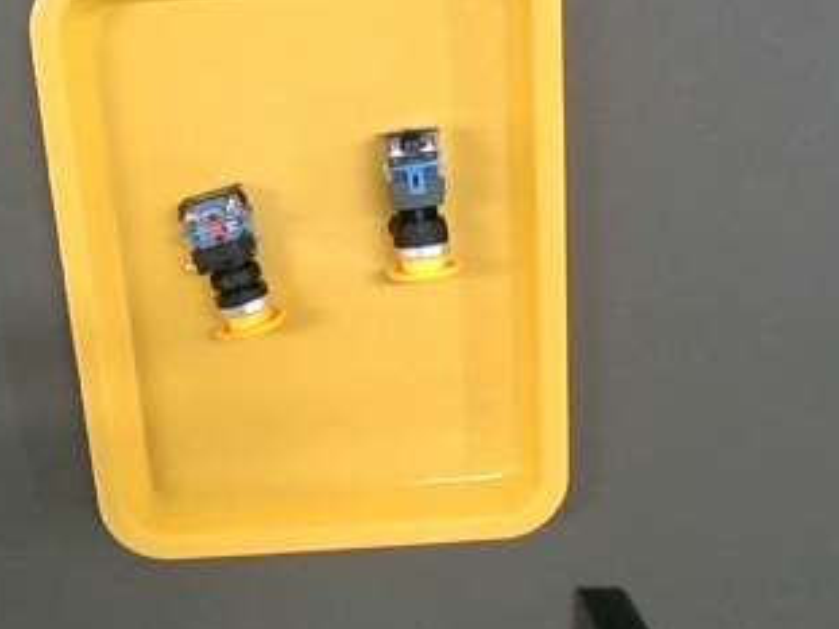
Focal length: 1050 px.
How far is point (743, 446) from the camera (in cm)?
60.5
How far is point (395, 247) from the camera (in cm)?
54.5
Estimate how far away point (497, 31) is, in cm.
54.4
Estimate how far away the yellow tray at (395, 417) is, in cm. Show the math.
Real span ≈ 26.3 cm
Opposite edges: (63, 262), (561, 228)
Span in pixels = √((561 − 63)² + (262 − 228)²) = 499 px
Depth = focal length × real span / span in pixels = 1050 × 26.3 / 499 = 55.3 cm
